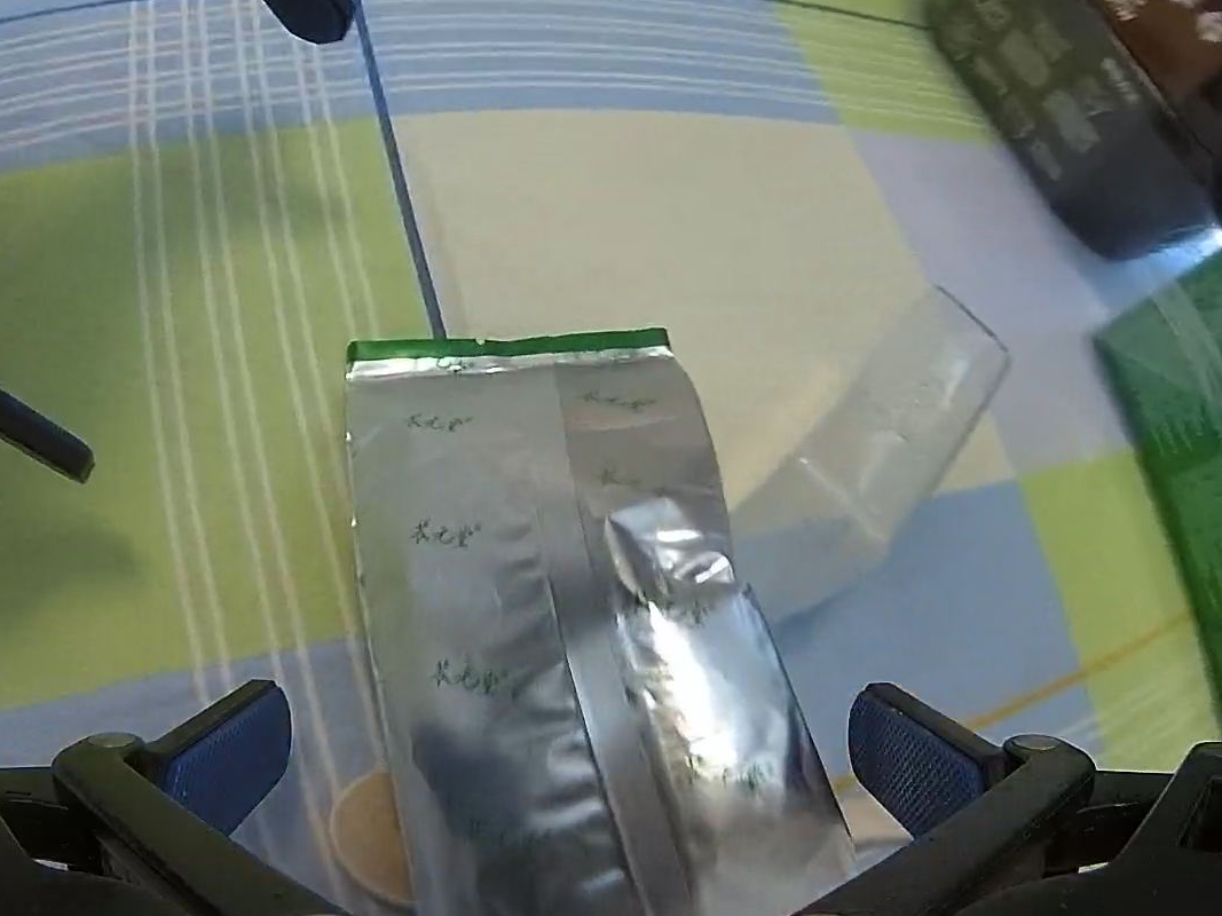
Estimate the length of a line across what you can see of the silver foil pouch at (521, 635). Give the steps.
Physical span: about 6.9 cm
Edge pixels: (370, 659), (754, 599)
Span in pixels = sqrt((754 - 370)^2 + (659 - 599)^2) = 389 px
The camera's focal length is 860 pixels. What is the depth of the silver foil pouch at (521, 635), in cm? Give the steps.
Distance from the camera = focal length * physical span / span in pixels = 860 * 6.9 / 389 = 15.3 cm
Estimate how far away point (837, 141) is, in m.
0.285
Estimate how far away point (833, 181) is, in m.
0.276
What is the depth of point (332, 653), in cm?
17.8
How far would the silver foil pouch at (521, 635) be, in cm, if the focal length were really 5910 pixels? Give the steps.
Distance from the camera = focal length * physical span / span in pixels = 5910 * 6.9 / 389 = 104.8 cm
